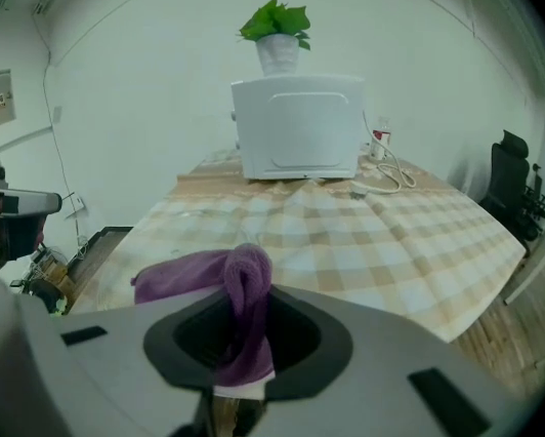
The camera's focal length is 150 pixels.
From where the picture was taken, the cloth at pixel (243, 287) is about 8.7 cm away.
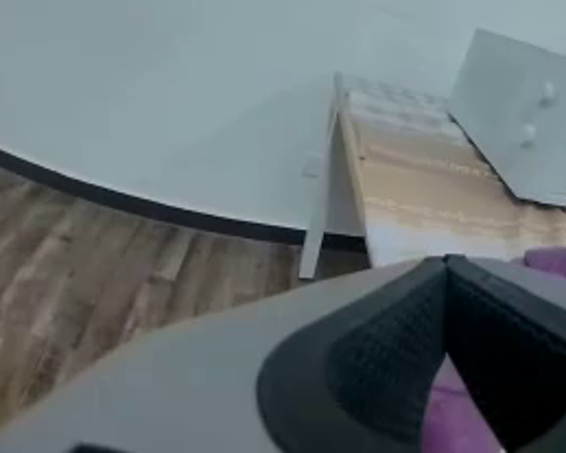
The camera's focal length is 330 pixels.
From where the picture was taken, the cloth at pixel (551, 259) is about 15.9 cm away.
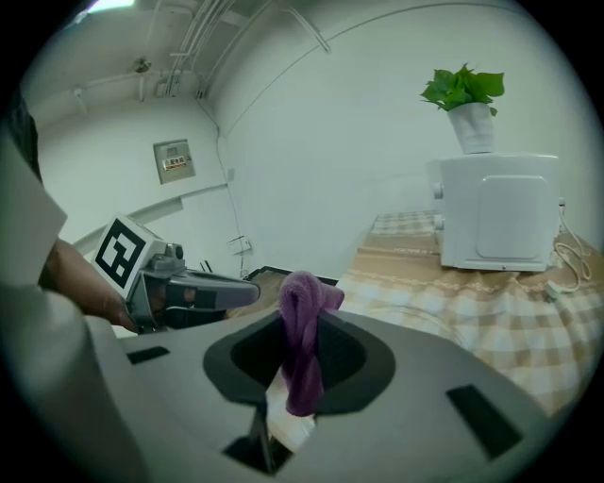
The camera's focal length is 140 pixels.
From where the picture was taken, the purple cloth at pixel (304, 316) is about 8.5 cm away.
